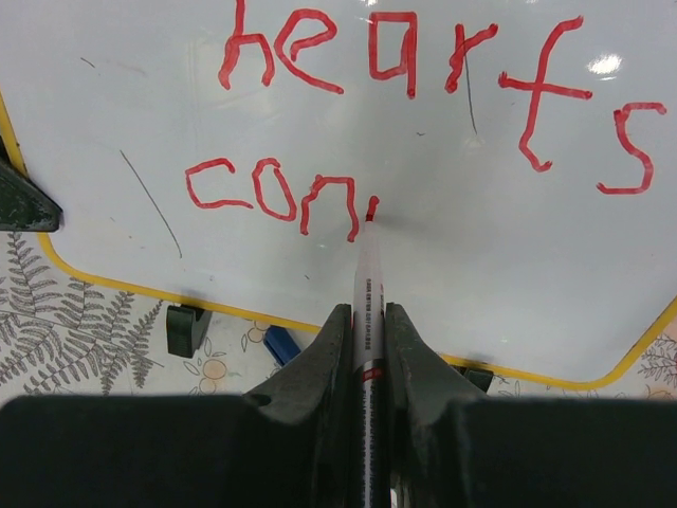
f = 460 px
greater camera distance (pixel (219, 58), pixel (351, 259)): pixel (351, 259)
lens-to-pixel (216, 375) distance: 10.3 inches
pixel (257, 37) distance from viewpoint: 6.1 inches
